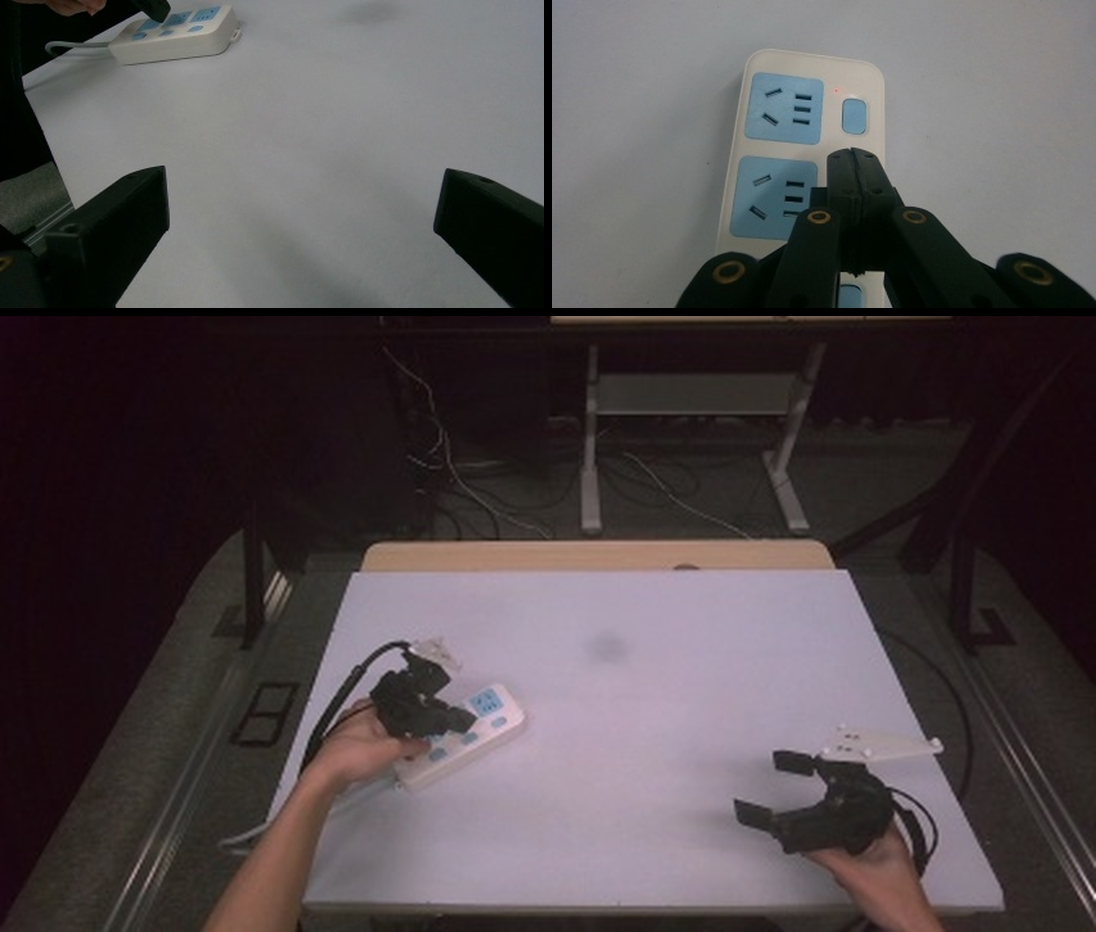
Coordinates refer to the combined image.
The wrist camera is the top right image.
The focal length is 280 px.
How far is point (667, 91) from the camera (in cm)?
15.7
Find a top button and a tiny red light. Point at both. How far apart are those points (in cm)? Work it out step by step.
Top button: at (855, 116), depth ≈ 13.8 cm
Tiny red light: at (837, 91), depth ≈ 14.0 cm
Offset across the image ≈ 1.5 cm
Depth offset = 14.0 − 13.8 = 0.2 cm
Distance = √(offset across the image² + depth offset²) = √(1.5² + 0.2²) = 1.5 cm
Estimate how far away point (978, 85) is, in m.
0.184
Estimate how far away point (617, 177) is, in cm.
14.2
